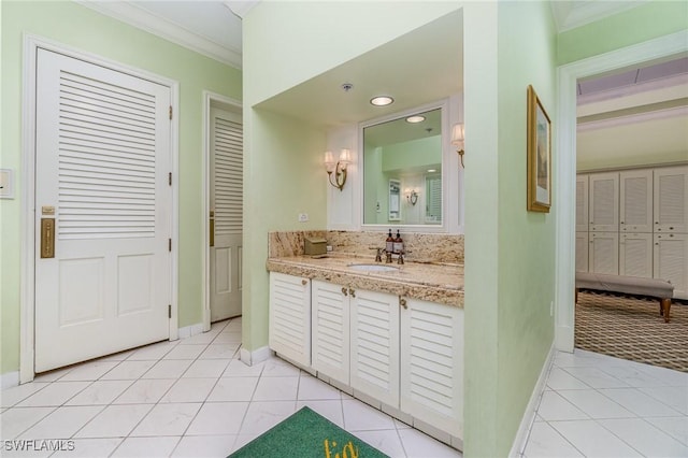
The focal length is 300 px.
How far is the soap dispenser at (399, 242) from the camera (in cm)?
235.4
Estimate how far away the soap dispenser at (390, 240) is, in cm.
239.3
